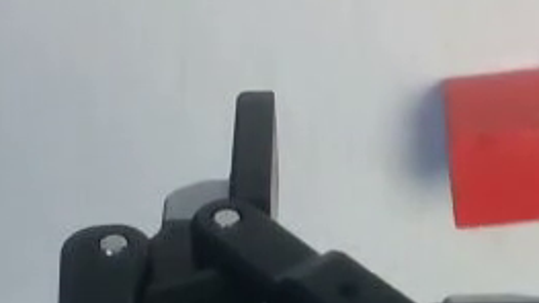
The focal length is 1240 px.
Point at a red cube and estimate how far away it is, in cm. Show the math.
Location: (505, 117)
Opposite edges: (500, 74), (515, 223)
Span in pixels = sqrt((515 - 500)^2 + (223 - 74)^2) = 150 px
True span: about 6.7 cm
Distance from the camera = focal length * true span / span in pixels = 1240 * 6.7 / 150 = 55.4 cm
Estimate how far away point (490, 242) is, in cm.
62.4
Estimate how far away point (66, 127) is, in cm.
57.8
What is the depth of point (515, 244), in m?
0.625
